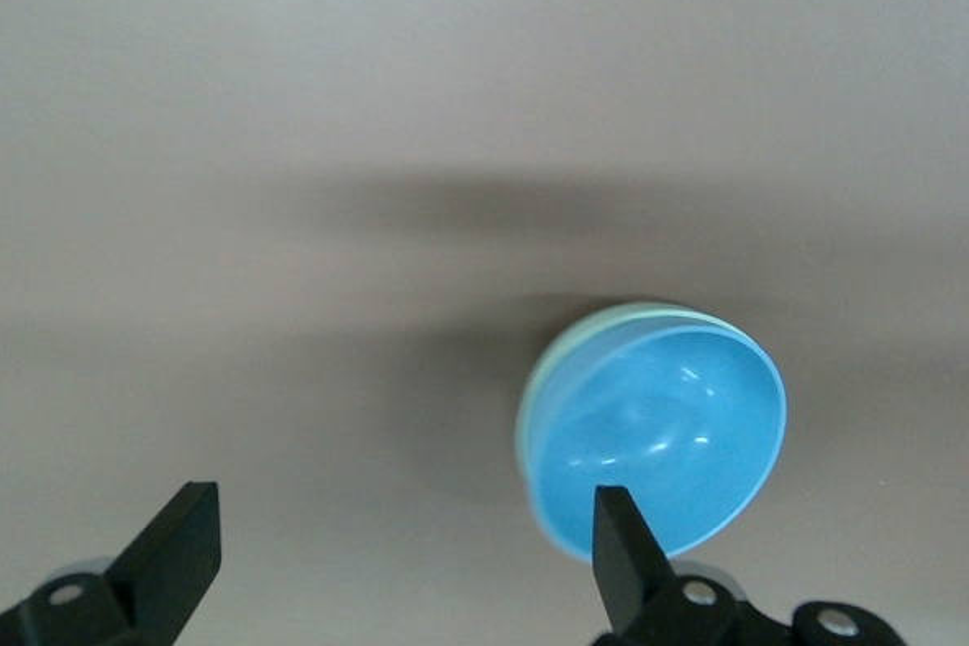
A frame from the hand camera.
[request] Along the gripper's forward direction, how far do the fingertips have left to the green bowl seen at (550, 371)?
[reply] 5.6 inches
[request] For the next grasp on the blue bowl seen at (668, 432), shift left or shift right?
[reply] right
[request] does the gripper's pointing line pass within 1 inch of the green bowl seen at (550, 371)
[reply] no
